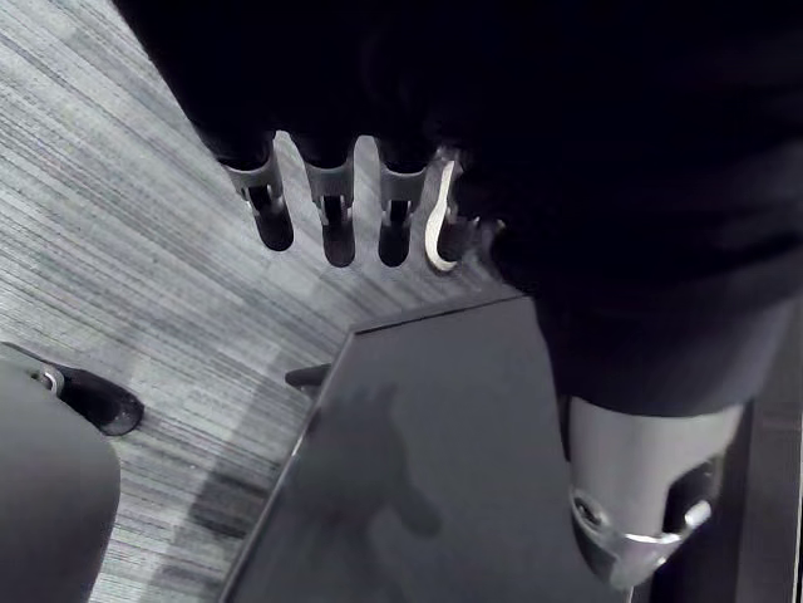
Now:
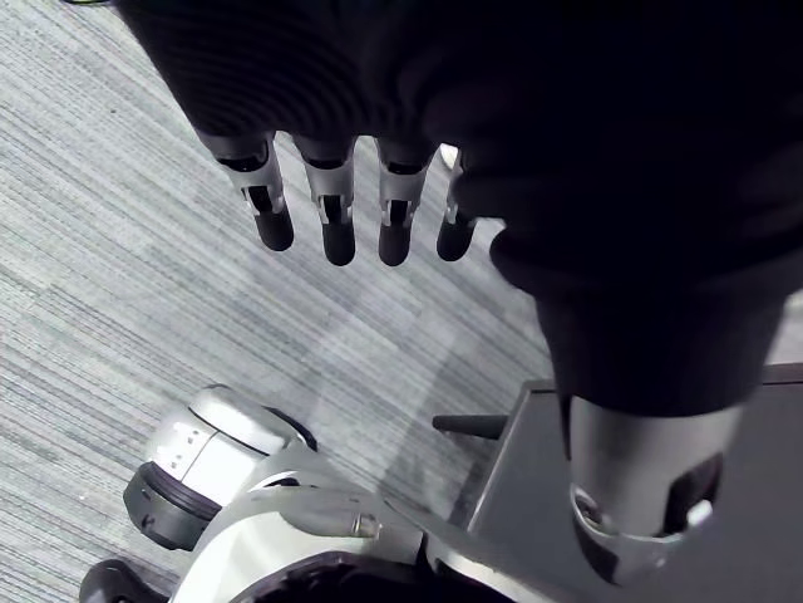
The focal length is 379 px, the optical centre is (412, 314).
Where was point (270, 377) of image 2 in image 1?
[75, 333]
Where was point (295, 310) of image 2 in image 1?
[107, 256]
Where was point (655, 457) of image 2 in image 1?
moved
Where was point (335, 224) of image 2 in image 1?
on the gripper
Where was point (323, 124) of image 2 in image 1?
on the gripper
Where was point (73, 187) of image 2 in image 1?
out of view
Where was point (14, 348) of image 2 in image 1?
out of view
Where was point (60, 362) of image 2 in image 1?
out of view
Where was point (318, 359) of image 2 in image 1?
[141, 313]
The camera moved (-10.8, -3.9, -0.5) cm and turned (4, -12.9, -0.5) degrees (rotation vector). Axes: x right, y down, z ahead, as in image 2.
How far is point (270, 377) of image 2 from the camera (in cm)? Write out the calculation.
Same point in image 1: (75, 333)
Lens distortion: small
Without the rotation = (75, 333) rotated by (-4, 12.9, 0.5) degrees = (203, 353)
Disparity in x = 203 - 270 = -67 px
Pixels from centre = 203 - 412 = -209 px
Depth = (focal length × move right - pixels from centre × move ahead) / disparity = (379 × (-10.8) - (-209) × (-0.5)) / (-67) = (-4093.2 - 104.5) / (-67) = -4197.7 / (-67) = 62.7 cm
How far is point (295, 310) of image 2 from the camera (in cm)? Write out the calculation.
Same point in image 1: (107, 256)
Lens distortion: small
Without the rotation = (107, 256) rotated by (-4, 12.9, 0.5) degrees = (230, 287)
Disparity in x = 230 - 295 = -65 px
Pixels from centre = 230 - 412 = -182 px
Depth = (focal length × move right - pixels from centre × move ahead) / disparity = (379 × (-10.8) - (-182) × (-0.5)) / (-65) = (-4093.2 - 91) / (-65) = -4184.2 / (-65) = 64.4 cm
